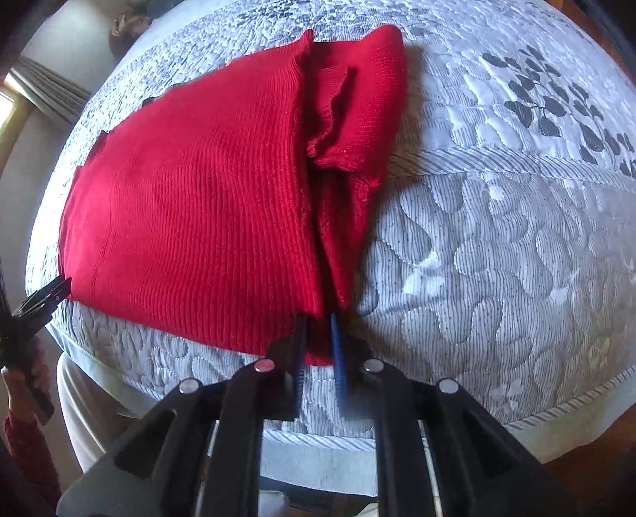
Q1. How far into the scene is the surface at x=301, y=459, counting from the camera in m?
A1. 0.116 meters

Q2. Does the surface at x=251, y=183 fall at a range of less than 0.16 meters from the camera?
A2. yes

Q3. Depth estimate for the surface at x=388, y=115, please. Measure in m.
A3. 0.109 meters

Q4. What distance separates the surface at x=401, y=341 from the camera in m?
A4. 0.106 meters

Q5. Say how far the surface at x=251, y=183 is from the surface at x=388, y=115. Measure in m.
A5. 0.082 meters

